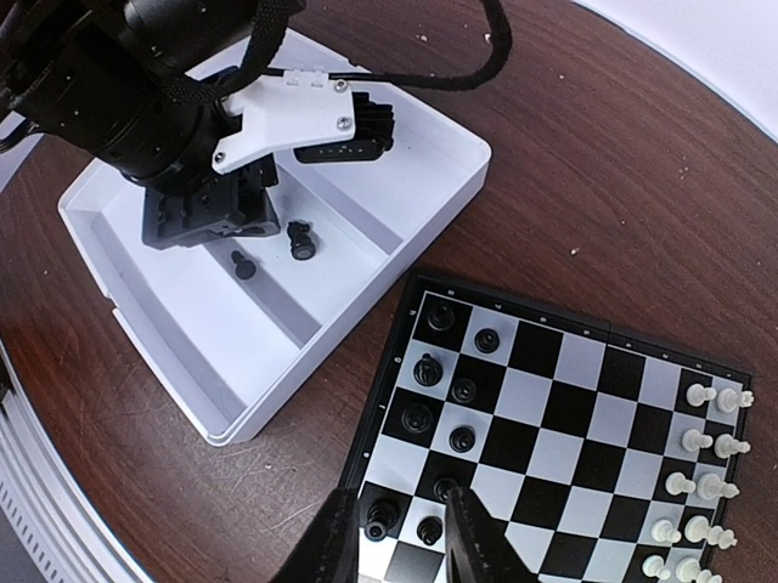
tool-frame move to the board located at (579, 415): 0.115m right, then 0.083m down, then 0.123m forward
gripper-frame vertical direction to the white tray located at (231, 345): down
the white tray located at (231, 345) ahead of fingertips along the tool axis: 0.177m
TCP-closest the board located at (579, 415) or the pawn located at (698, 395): the board
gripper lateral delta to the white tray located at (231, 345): 0.120m left
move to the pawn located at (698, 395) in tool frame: 0.208m right, then 0.071m down, then 0.115m forward
